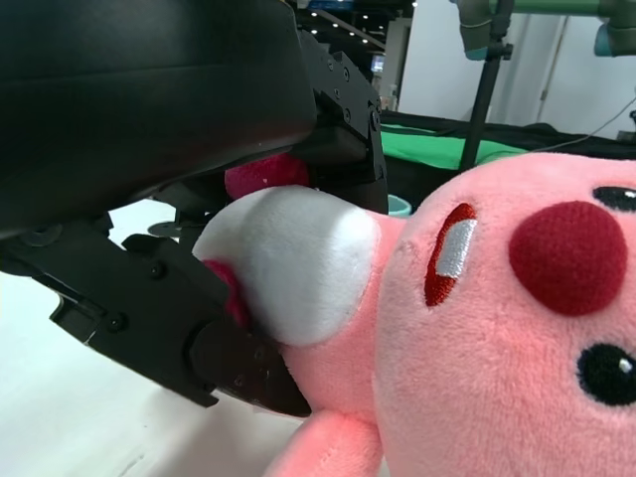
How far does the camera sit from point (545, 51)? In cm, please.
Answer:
That's 179.4 centimetres.
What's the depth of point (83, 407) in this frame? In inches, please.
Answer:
Point (83, 407) sits about 8.1 inches away.
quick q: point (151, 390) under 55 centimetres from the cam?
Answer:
Yes
